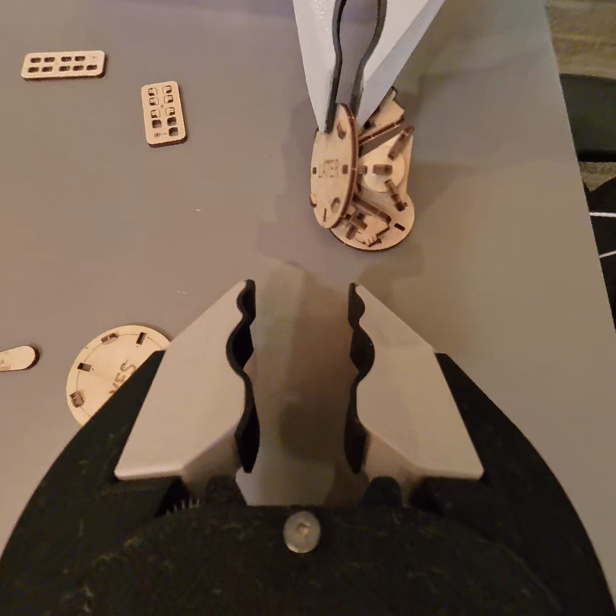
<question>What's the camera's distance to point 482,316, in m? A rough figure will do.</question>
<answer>0.17 m</answer>
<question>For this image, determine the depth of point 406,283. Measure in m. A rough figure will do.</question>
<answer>0.18 m</answer>
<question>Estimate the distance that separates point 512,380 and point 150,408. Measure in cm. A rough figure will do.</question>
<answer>16 cm</answer>
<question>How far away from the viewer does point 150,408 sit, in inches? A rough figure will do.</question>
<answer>3 in</answer>
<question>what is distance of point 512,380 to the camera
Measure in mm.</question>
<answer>158 mm</answer>
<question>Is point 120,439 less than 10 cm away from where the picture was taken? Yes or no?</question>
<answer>yes</answer>
